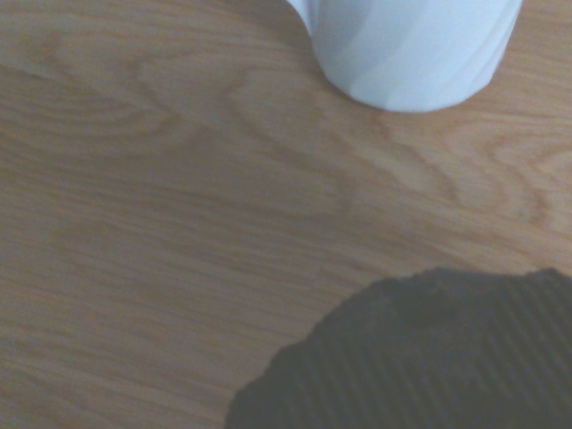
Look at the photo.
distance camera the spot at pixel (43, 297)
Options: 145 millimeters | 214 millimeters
214 millimeters
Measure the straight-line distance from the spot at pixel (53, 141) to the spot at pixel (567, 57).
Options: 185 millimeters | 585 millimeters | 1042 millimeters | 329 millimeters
185 millimeters
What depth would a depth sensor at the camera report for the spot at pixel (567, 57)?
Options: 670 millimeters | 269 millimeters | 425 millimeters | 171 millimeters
269 millimeters
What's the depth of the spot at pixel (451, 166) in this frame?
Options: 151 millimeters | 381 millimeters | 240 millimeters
240 millimeters
